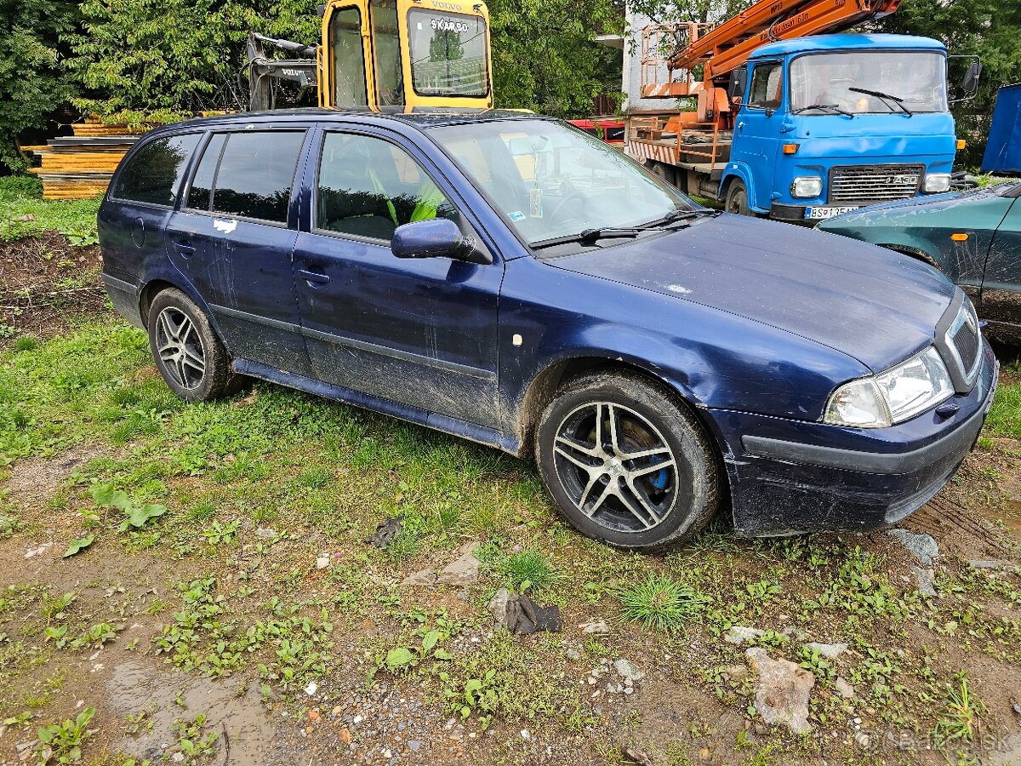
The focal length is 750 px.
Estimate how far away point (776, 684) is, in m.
2.471
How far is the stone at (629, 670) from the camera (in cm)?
261.1
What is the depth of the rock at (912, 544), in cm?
314.3
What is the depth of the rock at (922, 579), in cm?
294.0
